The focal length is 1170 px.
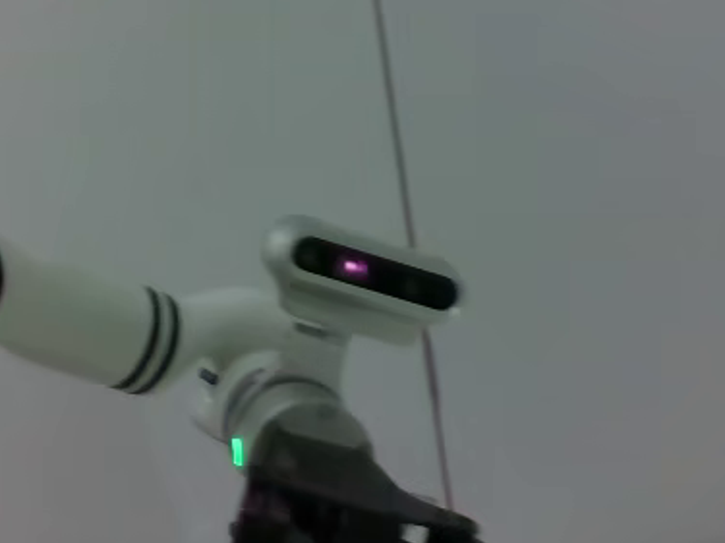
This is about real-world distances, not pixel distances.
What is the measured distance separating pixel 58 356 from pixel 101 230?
219 millimetres

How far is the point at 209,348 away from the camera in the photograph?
2.060 ft

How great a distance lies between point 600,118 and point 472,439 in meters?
0.243

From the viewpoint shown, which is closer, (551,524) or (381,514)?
(381,514)

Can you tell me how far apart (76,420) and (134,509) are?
0.075 meters

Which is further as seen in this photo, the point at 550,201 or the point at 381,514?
the point at 550,201

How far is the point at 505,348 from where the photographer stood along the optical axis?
836 mm

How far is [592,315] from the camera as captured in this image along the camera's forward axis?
842 millimetres

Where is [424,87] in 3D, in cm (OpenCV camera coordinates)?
(4.2, -12.6, 79.8)

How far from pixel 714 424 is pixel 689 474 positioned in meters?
0.041

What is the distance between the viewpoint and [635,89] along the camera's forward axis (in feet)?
2.687

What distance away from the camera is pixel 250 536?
0.543 meters

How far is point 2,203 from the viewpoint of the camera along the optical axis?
2.529 ft

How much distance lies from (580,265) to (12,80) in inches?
16.13

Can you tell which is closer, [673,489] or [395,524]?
[395,524]

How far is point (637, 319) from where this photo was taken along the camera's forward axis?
847 mm

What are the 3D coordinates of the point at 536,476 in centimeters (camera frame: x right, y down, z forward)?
(12.4, 14.7, 85.6)

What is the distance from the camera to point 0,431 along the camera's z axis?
2.608ft

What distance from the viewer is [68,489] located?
0.807 m

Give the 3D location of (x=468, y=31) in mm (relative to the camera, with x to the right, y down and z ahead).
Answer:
(72, -163, 796)

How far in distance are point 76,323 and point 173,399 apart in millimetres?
246
